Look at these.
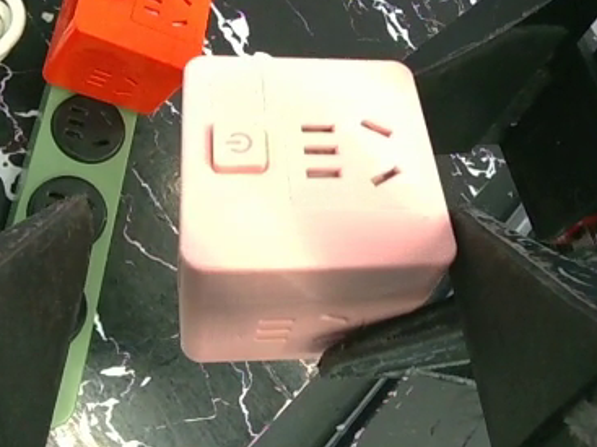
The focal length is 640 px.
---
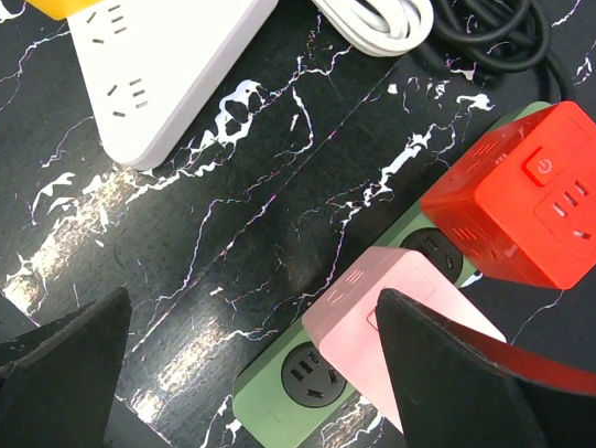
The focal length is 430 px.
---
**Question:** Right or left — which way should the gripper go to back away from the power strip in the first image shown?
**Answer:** Right.

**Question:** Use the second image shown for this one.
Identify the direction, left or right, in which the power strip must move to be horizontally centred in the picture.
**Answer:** Right.

